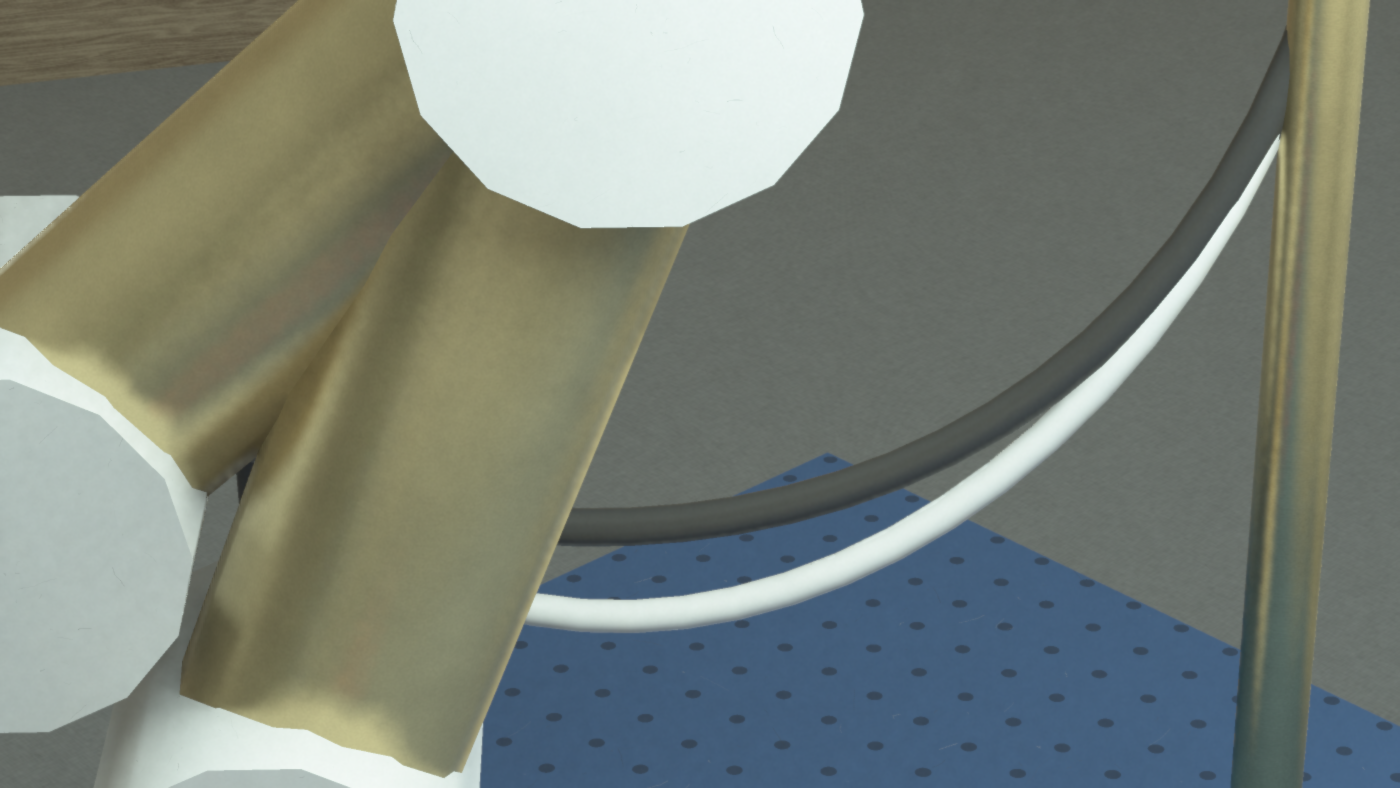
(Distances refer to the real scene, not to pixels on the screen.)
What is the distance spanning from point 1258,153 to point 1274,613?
6.08 inches

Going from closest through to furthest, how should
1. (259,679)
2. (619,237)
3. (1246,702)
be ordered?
(619,237) → (259,679) → (1246,702)

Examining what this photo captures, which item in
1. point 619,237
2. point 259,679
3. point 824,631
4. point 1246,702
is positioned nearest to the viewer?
point 619,237

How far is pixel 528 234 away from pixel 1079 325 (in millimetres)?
2506

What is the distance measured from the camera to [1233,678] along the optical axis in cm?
132.8

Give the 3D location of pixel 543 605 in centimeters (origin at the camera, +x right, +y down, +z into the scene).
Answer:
(-5.2, 7.0, 108.4)

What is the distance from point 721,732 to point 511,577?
46.0 centimetres

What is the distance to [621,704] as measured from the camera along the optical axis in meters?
1.316

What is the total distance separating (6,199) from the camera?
0.921m

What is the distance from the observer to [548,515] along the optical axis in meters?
0.844

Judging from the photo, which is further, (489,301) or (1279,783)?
(1279,783)

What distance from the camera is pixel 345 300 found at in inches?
32.11

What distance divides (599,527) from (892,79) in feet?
9.310

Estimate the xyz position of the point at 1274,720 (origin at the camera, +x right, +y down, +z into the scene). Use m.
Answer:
(0.184, 0.105, 1.046)

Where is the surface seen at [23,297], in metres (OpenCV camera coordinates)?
(-0.175, -0.025, 0.846)

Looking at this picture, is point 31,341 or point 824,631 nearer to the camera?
point 31,341

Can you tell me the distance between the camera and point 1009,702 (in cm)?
131.4

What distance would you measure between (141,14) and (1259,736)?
9.874ft

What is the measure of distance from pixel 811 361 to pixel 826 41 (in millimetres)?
2446

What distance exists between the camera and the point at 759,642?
135.7 cm

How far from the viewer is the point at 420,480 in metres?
0.821

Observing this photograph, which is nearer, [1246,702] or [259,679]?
[259,679]

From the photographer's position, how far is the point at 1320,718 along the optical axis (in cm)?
130.0
